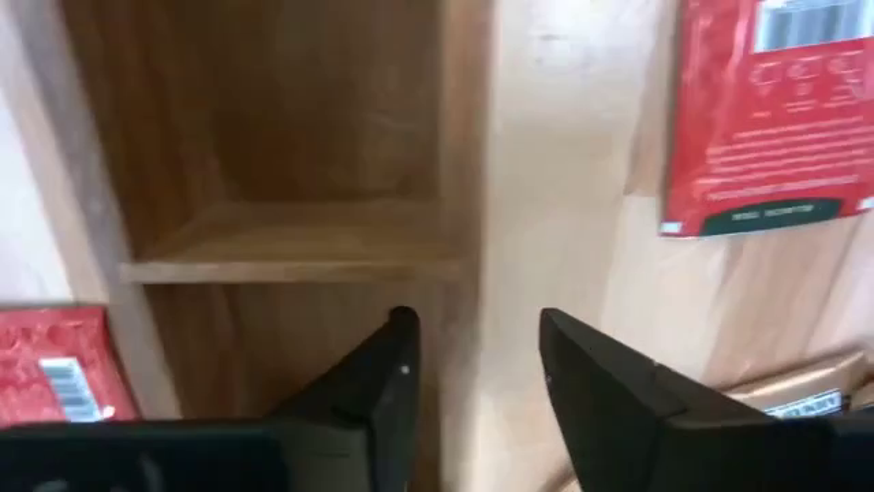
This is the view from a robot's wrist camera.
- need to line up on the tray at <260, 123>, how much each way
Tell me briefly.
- 60 millimeters to the left and 45 millimeters up should do it.
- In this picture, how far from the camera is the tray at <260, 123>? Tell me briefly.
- Close to 123 millimeters.
